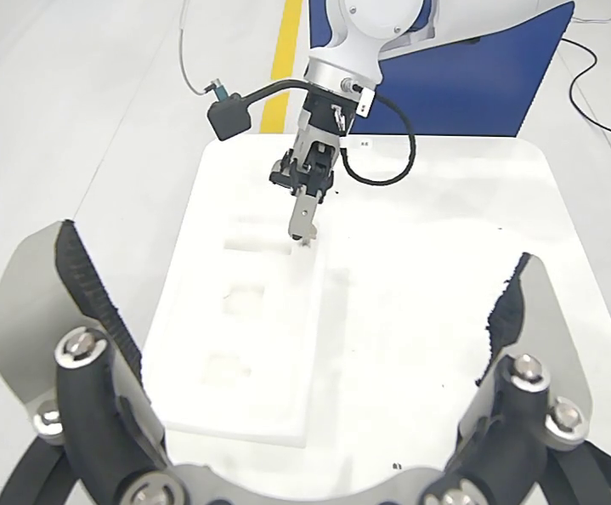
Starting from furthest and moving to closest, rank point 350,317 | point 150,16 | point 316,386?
1. point 150,16
2. point 350,317
3. point 316,386

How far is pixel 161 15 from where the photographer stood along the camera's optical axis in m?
2.20

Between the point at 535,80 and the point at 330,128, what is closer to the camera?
the point at 330,128

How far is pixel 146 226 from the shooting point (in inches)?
55.11

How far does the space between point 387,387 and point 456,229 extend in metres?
0.26

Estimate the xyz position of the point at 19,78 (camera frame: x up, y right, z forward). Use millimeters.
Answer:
(861, -1424, 1928)

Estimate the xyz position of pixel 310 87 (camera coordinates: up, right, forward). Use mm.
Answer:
(163, 5, 396)

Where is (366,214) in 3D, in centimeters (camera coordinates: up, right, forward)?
(5.9, 9.5, 63.1)

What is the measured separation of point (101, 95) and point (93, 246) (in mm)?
864

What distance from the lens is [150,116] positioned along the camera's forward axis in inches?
67.68

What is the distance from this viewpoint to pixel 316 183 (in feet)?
1.40

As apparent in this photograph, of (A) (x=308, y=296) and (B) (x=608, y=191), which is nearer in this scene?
(A) (x=308, y=296)

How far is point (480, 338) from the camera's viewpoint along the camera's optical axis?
513mm

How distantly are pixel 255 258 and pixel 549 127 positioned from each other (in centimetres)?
158.2

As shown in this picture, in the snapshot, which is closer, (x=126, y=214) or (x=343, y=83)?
(x=343, y=83)

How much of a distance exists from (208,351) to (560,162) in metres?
1.55

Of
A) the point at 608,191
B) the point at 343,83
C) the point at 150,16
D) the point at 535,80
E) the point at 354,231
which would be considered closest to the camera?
the point at 343,83

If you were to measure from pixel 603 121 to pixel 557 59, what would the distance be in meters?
0.46

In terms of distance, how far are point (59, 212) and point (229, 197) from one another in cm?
110.1

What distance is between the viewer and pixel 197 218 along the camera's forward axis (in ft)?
1.96

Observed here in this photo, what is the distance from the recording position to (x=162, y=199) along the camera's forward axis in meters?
1.47

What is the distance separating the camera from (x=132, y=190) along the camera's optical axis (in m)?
1.49

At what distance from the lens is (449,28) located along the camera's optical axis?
1.233 ft
